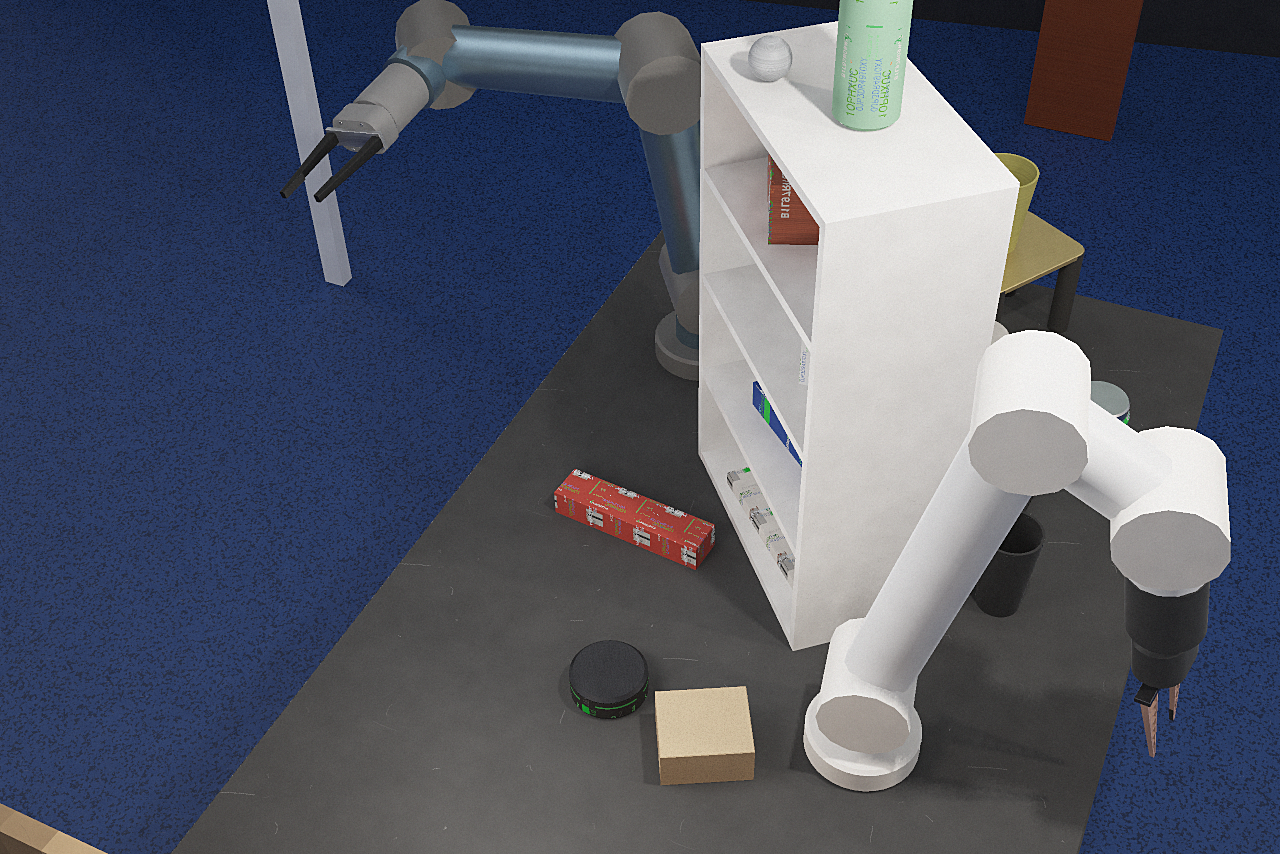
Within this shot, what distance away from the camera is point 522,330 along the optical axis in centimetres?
331.0

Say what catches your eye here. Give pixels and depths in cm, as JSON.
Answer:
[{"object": "box", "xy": [635, 518], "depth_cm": 171.6}]

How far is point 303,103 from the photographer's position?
3118mm

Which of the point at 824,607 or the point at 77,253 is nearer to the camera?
the point at 824,607

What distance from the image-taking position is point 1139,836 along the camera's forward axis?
2.317 metres

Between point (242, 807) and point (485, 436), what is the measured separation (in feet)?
5.305

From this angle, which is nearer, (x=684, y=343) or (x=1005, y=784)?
(x=1005, y=784)

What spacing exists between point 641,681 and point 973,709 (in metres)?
0.355

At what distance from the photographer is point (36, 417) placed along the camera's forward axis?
3125mm

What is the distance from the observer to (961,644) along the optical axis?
5.284 ft

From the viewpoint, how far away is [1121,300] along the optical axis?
3.343m

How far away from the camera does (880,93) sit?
4.268 feet

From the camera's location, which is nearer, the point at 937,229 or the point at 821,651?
the point at 937,229

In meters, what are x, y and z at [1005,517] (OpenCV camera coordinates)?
(0.306, 0.076, 1.213)

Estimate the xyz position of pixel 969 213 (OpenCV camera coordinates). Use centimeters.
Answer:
(28.7, -18.6, 126.4)

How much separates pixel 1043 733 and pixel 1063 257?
690 millimetres

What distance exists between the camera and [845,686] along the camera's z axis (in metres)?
1.399

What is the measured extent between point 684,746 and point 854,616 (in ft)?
0.862
